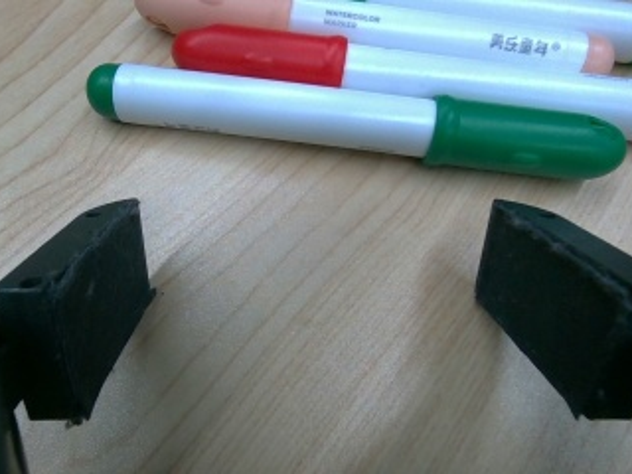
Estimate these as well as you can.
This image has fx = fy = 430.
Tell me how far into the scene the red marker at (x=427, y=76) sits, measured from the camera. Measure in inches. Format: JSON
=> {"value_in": 4.4}
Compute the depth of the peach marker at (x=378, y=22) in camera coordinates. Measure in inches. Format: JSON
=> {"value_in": 4.7}
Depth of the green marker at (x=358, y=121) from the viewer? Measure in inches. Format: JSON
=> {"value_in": 4.2}
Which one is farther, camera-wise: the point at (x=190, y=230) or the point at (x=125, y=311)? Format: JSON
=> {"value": "point at (x=190, y=230)"}
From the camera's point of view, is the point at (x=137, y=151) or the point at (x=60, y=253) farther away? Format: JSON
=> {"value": "point at (x=137, y=151)"}
